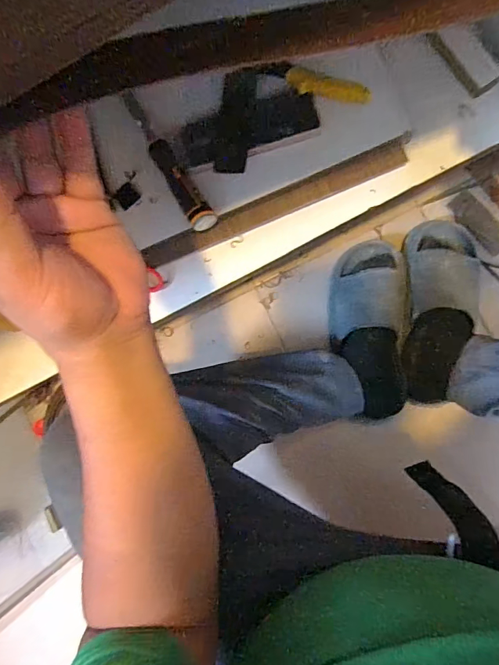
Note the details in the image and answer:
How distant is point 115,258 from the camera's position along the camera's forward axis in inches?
9.67

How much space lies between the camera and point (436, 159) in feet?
1.77

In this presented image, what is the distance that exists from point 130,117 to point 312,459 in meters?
0.58

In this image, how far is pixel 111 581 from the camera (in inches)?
11.13

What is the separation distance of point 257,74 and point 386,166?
0.665 ft

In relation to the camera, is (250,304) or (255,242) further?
(250,304)

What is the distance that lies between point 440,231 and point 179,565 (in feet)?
1.90

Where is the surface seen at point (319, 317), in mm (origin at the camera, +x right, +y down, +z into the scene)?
(121, -26, 707)

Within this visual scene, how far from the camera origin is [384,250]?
25.13 inches

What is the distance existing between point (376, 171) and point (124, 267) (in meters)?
0.42

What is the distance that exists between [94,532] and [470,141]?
615 millimetres

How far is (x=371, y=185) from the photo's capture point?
55.3cm

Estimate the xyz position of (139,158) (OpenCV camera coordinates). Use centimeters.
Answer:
(-15.0, -23.8, 55.8)

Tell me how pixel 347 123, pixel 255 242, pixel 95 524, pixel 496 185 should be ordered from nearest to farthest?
pixel 95 524
pixel 347 123
pixel 255 242
pixel 496 185

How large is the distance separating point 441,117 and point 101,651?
25.98 inches

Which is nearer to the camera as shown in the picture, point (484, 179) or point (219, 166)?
point (219, 166)

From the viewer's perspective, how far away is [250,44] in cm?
52.1

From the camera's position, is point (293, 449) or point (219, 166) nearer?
point (219, 166)

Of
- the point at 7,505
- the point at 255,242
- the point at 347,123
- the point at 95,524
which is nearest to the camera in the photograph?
the point at 95,524

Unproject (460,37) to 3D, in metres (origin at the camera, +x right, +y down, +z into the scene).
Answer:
(0.259, -0.362, 0.502)

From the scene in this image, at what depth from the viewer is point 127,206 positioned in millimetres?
565

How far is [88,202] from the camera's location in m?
0.24

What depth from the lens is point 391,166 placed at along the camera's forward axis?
543mm
